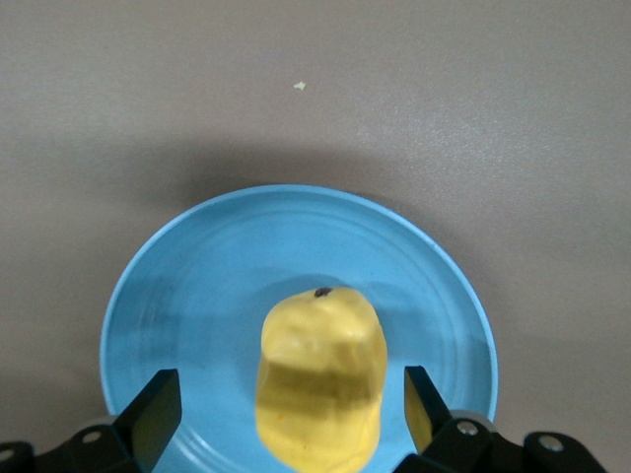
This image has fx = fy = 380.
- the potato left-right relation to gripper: right
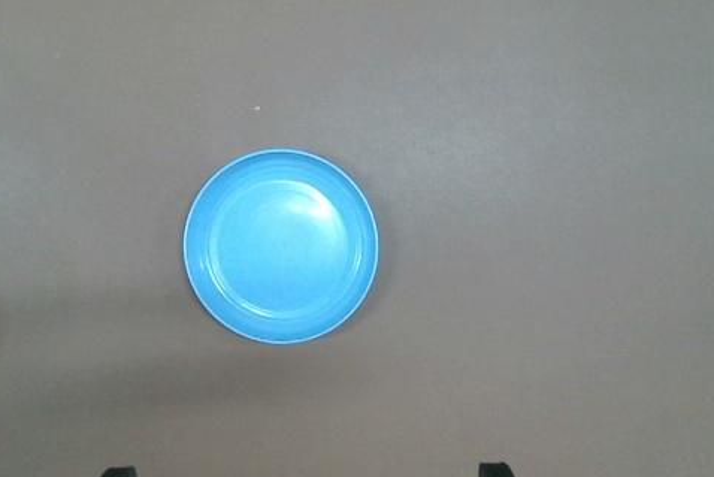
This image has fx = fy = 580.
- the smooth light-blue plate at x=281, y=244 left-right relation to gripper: left
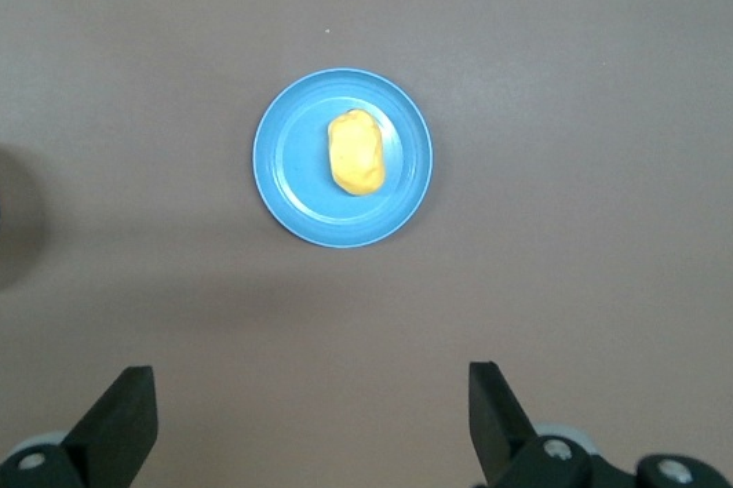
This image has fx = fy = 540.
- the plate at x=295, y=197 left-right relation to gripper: left
